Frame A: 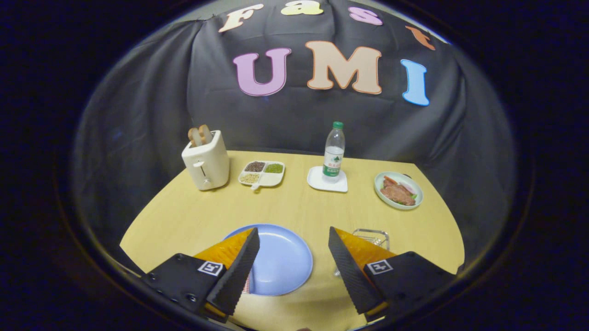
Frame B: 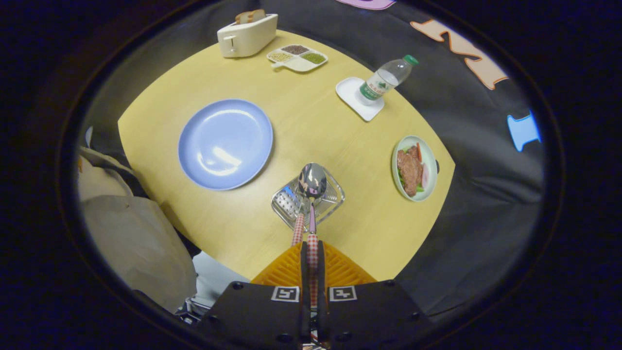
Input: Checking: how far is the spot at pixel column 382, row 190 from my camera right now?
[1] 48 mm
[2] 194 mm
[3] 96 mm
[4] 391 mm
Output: 4
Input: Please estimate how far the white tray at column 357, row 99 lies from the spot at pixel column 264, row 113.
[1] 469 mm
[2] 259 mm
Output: 2
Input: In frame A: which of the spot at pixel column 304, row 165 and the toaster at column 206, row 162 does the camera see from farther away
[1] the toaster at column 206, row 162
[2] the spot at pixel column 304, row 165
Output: 2
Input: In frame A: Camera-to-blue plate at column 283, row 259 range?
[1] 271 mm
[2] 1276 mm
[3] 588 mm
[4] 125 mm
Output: 1
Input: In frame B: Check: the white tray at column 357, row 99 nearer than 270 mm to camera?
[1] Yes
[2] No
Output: 2
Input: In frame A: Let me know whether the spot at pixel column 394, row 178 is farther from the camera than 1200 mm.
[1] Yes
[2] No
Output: 2
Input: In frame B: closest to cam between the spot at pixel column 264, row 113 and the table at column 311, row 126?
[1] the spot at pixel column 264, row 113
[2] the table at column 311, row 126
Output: 1
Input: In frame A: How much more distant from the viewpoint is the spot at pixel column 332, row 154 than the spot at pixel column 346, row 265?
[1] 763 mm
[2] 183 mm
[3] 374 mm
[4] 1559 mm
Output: 3
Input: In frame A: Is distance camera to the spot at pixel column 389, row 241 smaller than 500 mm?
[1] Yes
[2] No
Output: 1
